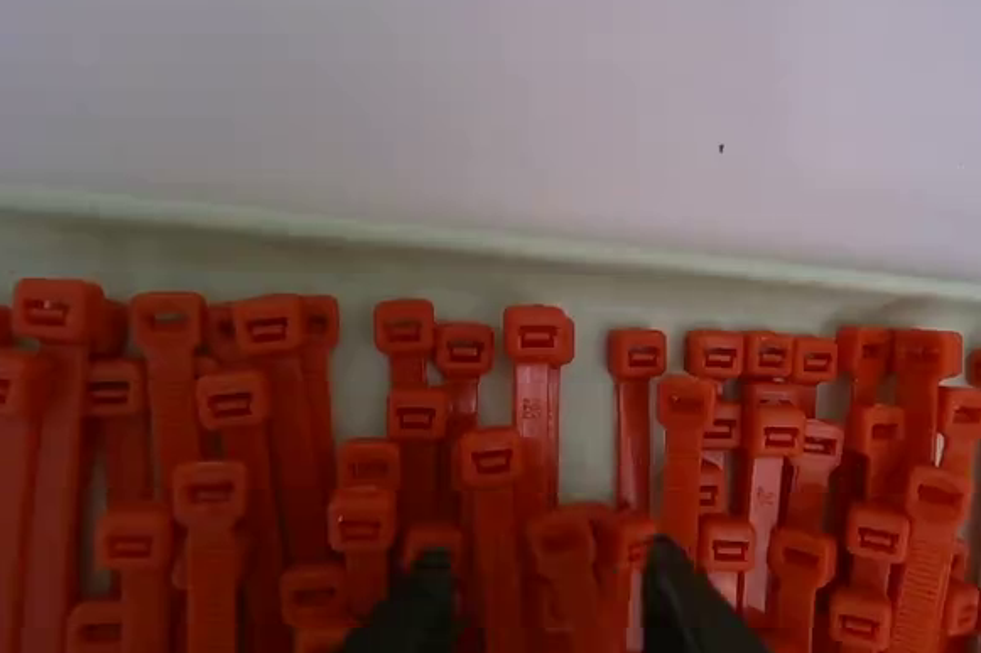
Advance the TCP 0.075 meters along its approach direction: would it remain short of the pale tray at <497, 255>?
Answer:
No
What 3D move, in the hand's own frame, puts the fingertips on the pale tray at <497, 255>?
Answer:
Left 0.008 meters, up 0.038 meters, forward 0.030 meters
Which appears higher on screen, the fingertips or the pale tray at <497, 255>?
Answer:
The pale tray at <497, 255>
